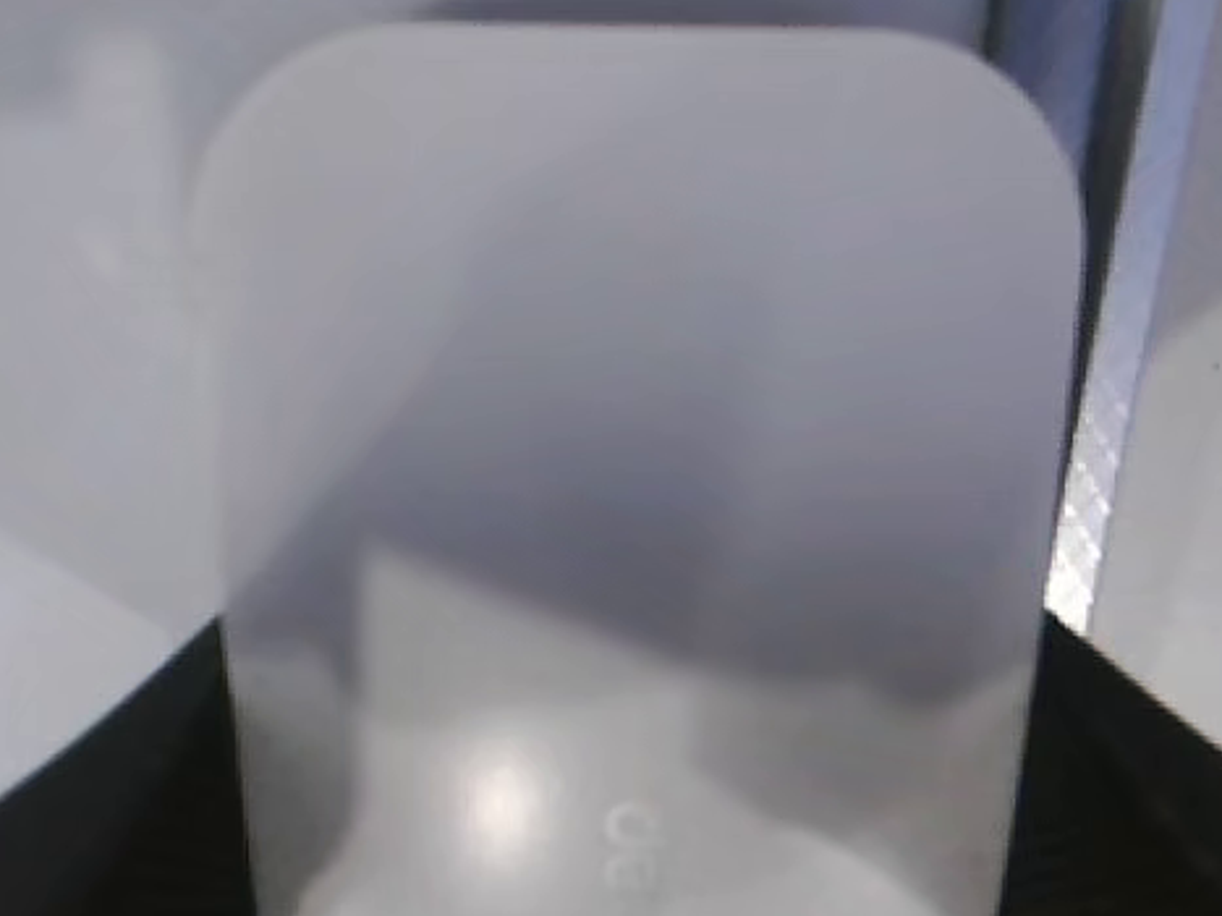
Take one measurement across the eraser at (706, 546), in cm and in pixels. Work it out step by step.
Real size: about 6.1 cm
Opposite edges: (228, 546), (1047, 546)
Apparent size = 1047 - 228 = 819 px
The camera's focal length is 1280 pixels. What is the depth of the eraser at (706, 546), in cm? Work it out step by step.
Depth = focal length * real size / apparent size = 1280 * 6.1 / 819 = 9.5 cm
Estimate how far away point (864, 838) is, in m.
0.103
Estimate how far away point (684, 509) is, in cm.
9.5
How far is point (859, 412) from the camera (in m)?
0.093
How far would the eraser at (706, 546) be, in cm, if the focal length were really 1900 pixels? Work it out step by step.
Depth = focal length * real size / apparent size = 1900 * 6.1 / 819 = 14.2 cm
